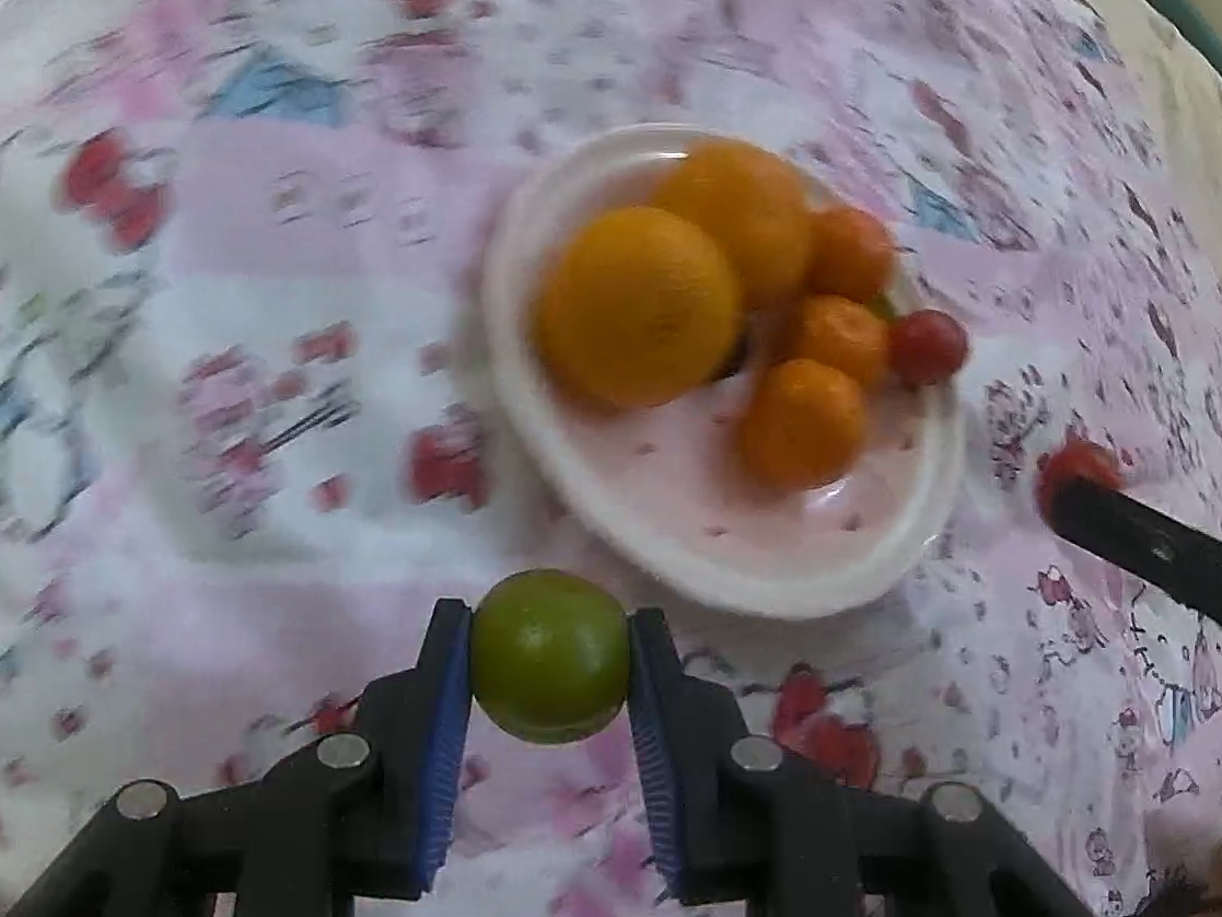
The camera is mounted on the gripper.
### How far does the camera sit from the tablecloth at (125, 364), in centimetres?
about 16.6 centimeters

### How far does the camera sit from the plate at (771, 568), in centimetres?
about 21.3 centimeters

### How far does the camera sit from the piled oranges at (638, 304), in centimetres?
about 18.7 centimeters

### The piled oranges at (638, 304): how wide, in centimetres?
about 6.7 centimeters

